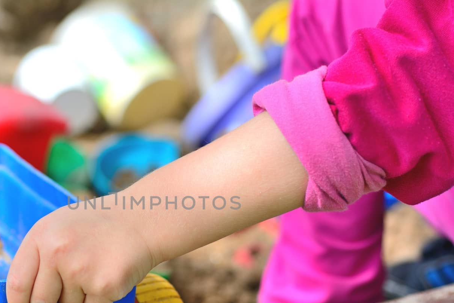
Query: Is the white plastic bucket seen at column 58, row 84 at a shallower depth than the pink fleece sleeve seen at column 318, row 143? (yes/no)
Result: no
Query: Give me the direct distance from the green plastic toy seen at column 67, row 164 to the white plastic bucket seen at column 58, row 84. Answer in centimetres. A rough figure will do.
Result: approximately 16 cm
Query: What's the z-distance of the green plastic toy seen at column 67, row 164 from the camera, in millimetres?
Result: approximately 1095 mm
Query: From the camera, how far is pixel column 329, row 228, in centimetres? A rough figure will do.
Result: approximately 79 cm
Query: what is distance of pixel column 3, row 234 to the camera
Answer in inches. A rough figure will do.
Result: approximately 28 in
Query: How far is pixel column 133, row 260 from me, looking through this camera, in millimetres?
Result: approximately 567 mm
